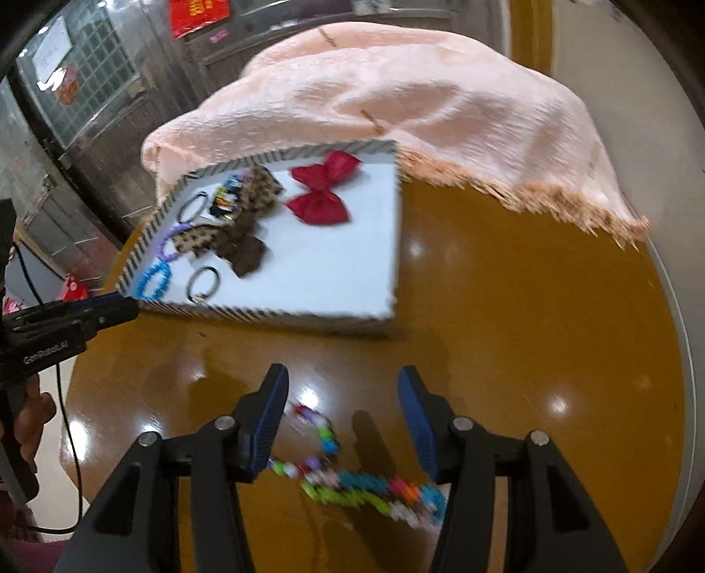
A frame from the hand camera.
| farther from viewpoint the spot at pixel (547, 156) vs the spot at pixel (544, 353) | spot at pixel (547, 156) |
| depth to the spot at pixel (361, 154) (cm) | 29.5 |
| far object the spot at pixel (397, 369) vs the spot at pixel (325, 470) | spot at pixel (397, 369) |
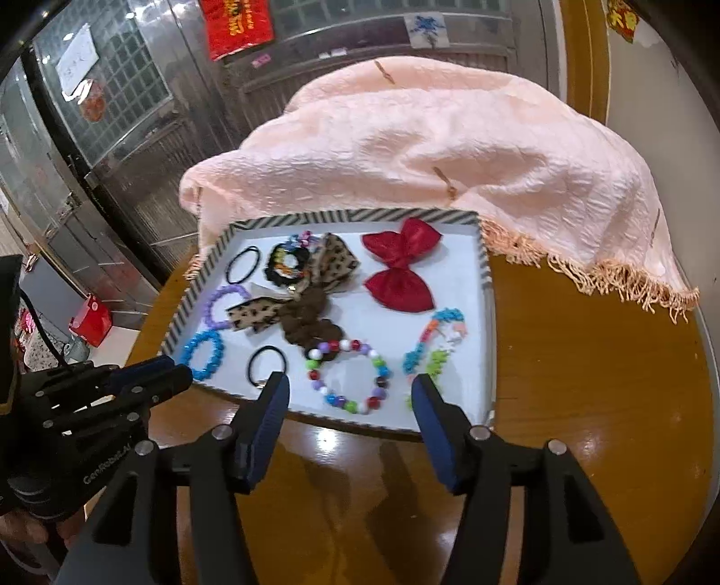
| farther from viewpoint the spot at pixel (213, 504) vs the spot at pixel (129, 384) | spot at pixel (129, 384) |
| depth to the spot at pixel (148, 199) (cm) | 81.1 |
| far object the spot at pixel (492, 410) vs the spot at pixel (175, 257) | spot at pixel (175, 257) |
